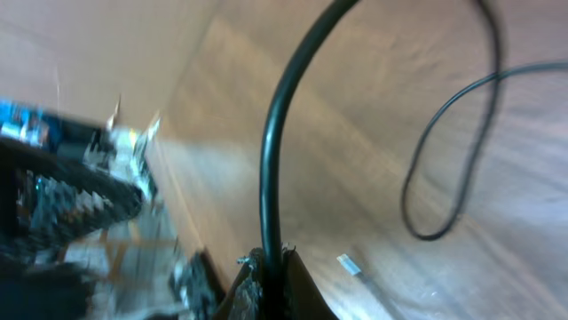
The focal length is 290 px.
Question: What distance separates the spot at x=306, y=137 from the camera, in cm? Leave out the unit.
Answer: 44.9

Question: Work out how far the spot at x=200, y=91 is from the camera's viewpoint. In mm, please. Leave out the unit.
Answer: 684

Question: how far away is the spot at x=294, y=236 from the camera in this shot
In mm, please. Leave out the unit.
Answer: 433

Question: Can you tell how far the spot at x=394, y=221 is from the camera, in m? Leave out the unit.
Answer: 0.341

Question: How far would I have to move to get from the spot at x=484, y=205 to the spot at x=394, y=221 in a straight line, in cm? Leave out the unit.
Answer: 9.2

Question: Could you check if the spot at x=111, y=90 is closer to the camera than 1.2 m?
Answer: Yes

